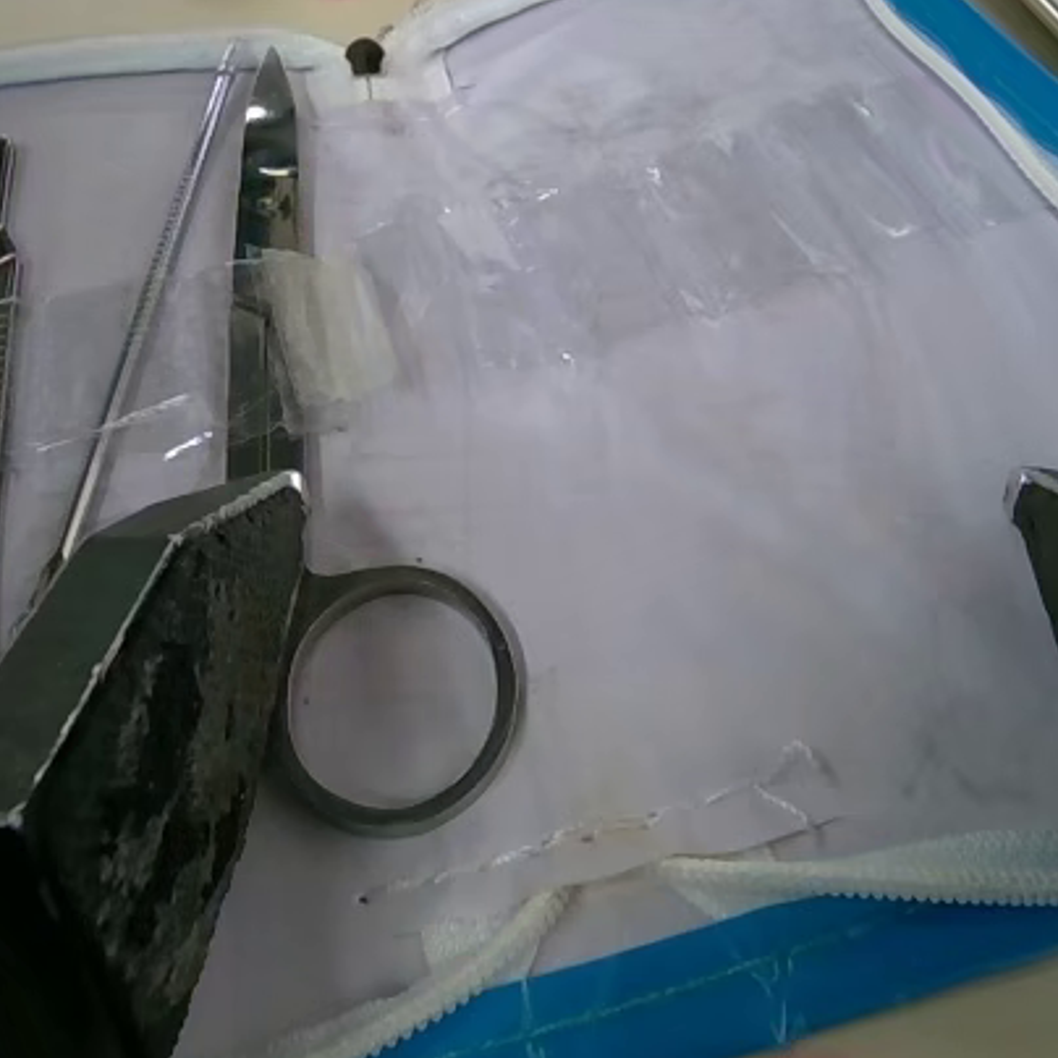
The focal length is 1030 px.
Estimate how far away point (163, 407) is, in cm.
11.7
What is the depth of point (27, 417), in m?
0.12
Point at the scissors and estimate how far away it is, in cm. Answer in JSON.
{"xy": [265, 218], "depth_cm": 13.4}
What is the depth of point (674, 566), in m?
0.10
